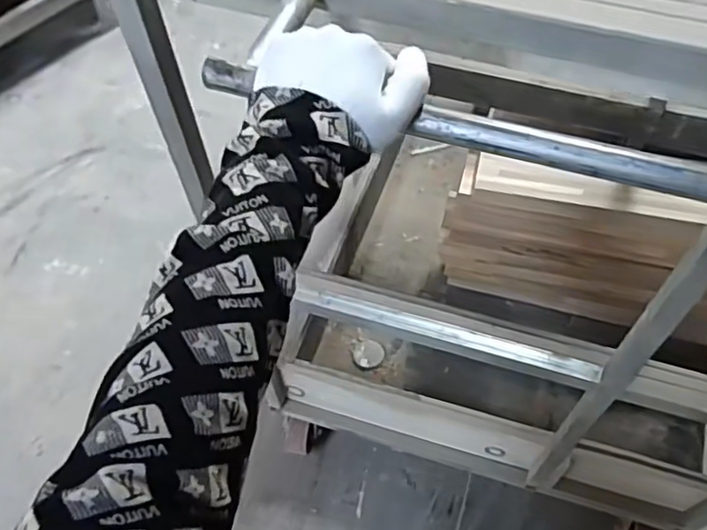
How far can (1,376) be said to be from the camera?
5.717ft

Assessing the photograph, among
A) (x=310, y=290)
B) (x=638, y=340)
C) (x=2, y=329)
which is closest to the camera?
(x=638, y=340)

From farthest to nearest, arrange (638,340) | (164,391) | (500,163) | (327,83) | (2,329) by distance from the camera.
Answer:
(2,329) → (500,163) → (638,340) → (327,83) → (164,391)

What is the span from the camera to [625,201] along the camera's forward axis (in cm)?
111.5

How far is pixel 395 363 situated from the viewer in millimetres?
1345

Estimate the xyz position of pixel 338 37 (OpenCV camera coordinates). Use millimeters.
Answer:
(-8, -141, 421)

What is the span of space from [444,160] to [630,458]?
2.967ft

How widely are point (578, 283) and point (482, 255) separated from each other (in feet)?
0.68

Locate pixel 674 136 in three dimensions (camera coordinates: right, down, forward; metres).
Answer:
(0.568, -0.221, 1.123)

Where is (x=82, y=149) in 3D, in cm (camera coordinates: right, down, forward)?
(-93.2, -38.3, 225.5)

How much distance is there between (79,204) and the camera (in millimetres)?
2007

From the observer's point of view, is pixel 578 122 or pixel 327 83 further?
pixel 578 122

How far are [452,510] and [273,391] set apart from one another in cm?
49.3

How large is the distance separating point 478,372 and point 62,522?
3.825 ft

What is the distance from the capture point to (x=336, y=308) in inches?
35.85

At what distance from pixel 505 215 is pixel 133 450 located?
1.06 meters

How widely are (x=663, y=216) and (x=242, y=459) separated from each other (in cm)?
100.0

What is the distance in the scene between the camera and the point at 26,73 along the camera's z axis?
2.26 meters

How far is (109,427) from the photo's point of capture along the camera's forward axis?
0.29 metres

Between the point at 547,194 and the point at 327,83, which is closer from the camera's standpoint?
the point at 327,83

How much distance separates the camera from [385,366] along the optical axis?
1.34m

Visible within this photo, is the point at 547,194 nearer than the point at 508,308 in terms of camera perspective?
Yes

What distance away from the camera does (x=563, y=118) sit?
3.869 ft
